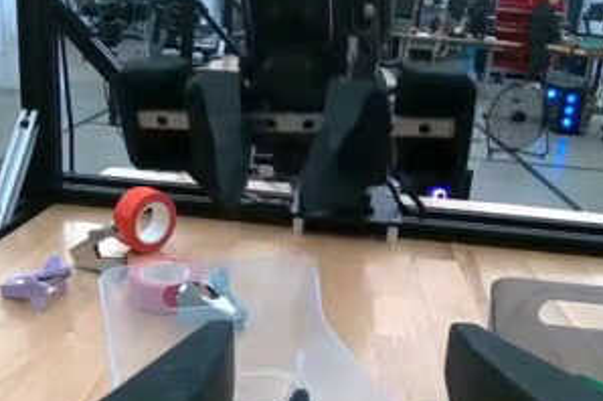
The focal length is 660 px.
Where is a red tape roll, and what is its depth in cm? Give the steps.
Pixel: (142, 209)
Endpoints: (114, 219), (175, 219)
Apparent size = 175 − 114 = 61 px
True size ≈ 6.3 cm
Depth = focal length × true size / apparent size = 660 × 6.3 / 61 = 68.2 cm
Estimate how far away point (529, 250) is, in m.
0.750
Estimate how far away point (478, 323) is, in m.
0.564
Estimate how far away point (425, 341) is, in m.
0.526
